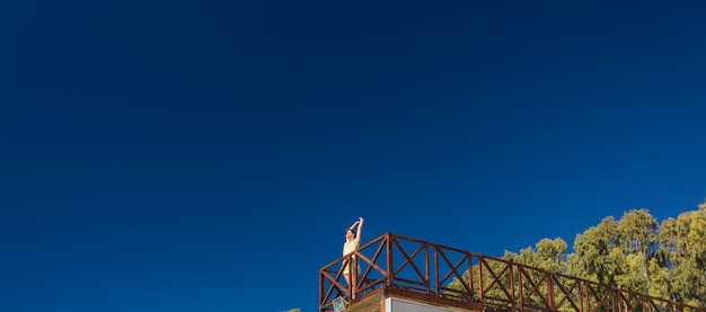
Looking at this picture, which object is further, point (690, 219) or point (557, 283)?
point (690, 219)

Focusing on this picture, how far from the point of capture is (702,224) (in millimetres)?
32219

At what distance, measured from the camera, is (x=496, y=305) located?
50.7ft

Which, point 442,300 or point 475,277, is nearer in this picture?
point 442,300

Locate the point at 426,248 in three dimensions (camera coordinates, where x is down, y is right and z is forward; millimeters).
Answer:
(1725, 1378, 14594)

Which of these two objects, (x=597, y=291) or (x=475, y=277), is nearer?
(x=597, y=291)

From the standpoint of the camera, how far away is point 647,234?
35.1 m

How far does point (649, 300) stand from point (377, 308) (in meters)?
8.71

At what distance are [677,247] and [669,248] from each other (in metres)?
0.53

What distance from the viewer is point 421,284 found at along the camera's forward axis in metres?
14.3

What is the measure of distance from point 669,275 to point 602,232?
11.9ft

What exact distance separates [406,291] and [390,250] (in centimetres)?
78

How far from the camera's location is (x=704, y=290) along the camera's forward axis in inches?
1231

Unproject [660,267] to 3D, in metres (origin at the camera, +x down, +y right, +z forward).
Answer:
(4.76, 13.11, 33.38)

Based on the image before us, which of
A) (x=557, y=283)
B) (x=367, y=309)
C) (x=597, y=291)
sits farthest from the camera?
(x=597, y=291)

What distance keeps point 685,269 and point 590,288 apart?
16175mm

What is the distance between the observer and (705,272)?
31.8 metres

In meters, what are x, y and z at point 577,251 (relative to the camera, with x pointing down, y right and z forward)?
(4.20, 9.86, 34.28)

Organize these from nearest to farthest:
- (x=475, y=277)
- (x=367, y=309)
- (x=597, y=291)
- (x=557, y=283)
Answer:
(x=367, y=309) → (x=557, y=283) → (x=597, y=291) → (x=475, y=277)

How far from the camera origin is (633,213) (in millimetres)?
36125

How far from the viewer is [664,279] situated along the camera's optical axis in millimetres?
32156

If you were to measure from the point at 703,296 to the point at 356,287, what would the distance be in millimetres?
21881

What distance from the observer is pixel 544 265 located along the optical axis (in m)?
38.6
